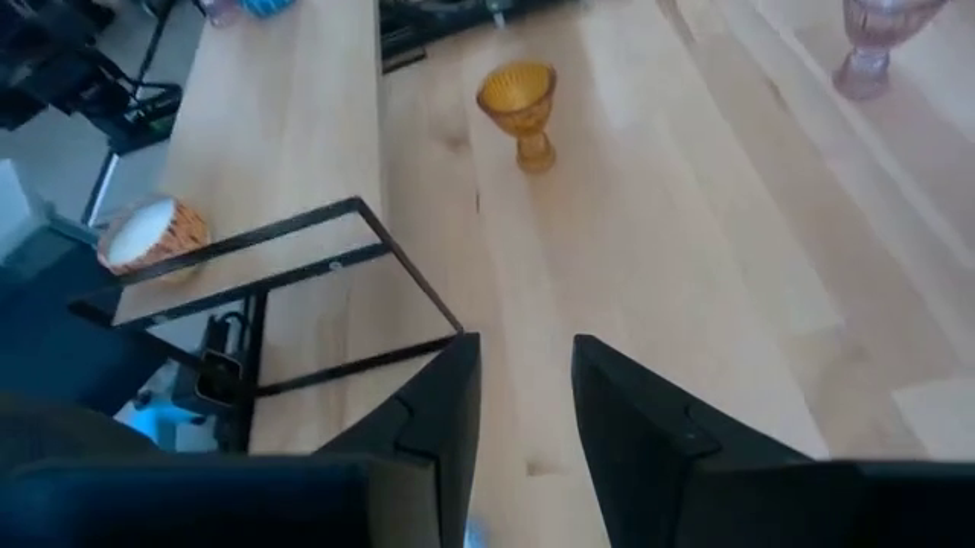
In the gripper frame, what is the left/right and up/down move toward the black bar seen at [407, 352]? It's 7.7 cm left and 15.5 cm down.
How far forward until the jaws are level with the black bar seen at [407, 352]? That'd be 27.3 cm.
